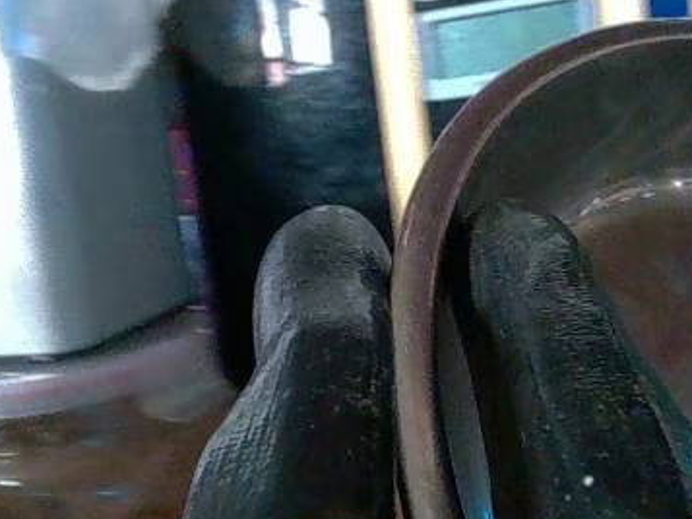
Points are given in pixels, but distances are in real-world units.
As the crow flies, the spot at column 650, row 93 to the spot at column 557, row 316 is 4 in.
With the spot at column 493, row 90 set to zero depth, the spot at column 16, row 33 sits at 7 in.
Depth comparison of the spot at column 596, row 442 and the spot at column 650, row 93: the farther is the spot at column 650, row 93.
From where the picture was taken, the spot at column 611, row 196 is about 6 in away.
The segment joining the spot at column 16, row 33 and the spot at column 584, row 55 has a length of 10 in.
